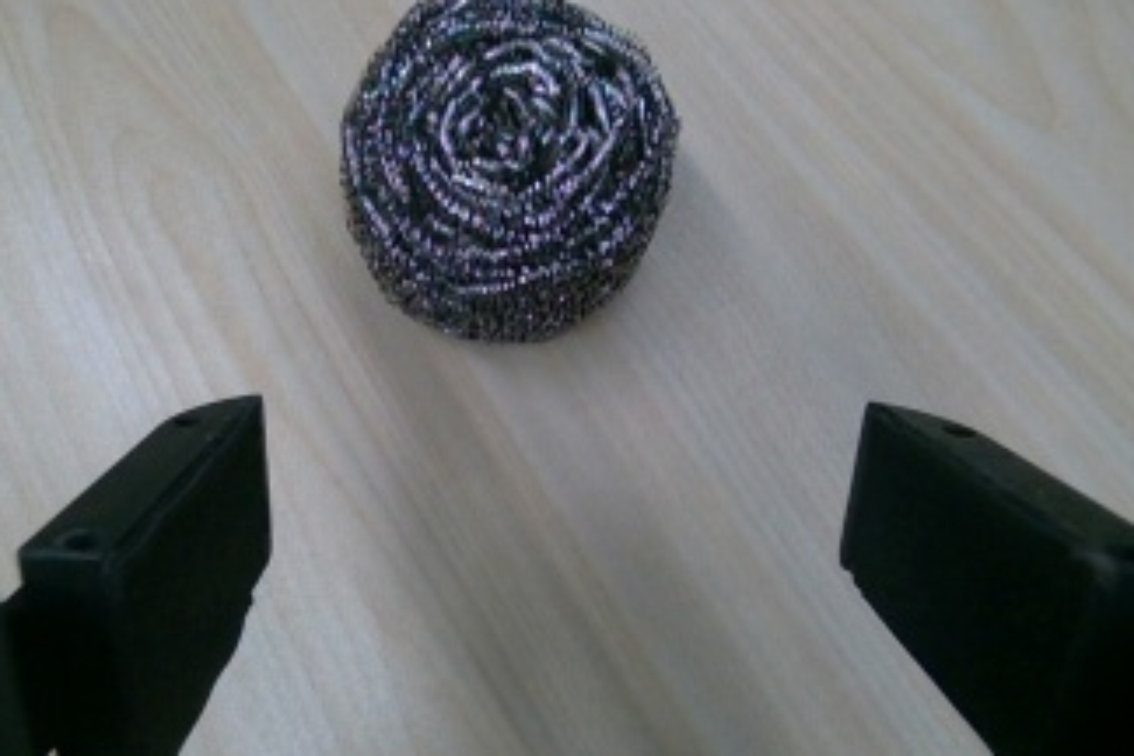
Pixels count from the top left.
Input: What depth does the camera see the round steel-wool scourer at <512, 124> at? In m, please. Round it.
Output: 0.12 m
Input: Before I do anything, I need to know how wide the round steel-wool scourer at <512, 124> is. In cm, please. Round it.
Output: 6 cm
